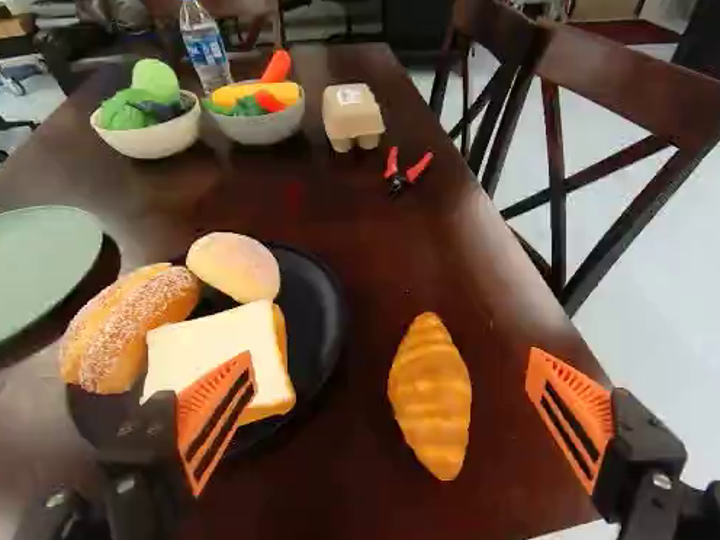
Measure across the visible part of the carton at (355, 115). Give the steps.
Actual size ≈ 9.6 cm
Endpoints: (322, 120), (380, 113)
Apparent size = √((380 - 322)² + (120 - 113)²) = 58 px
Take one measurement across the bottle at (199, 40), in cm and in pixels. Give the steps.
Actual size ≈ 6.7 cm
Endpoints: (184, 45), (220, 34)
Apparent size = √((220 - 184)² + (45 - 34)²) = 38 px
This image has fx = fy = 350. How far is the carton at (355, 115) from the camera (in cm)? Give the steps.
Distance from the camera = focal length · actual size / apparent size = 350 · 9.6 / 58 = 57.9 cm
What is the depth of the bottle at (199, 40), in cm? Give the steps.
Distance from the camera = focal length · actual size / apparent size = 350 · 6.7 / 38 = 61.7 cm
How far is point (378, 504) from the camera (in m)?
0.257
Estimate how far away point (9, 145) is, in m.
2.336
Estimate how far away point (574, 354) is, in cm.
33.9
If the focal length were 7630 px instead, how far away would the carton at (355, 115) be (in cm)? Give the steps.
Distance from the camera = focal length · actual size / apparent size = 7630 · 9.6 / 58 = 1262.9 cm
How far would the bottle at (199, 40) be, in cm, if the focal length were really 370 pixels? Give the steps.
Distance from the camera = focal length · actual size / apparent size = 370 · 6.7 / 38 = 65.2 cm
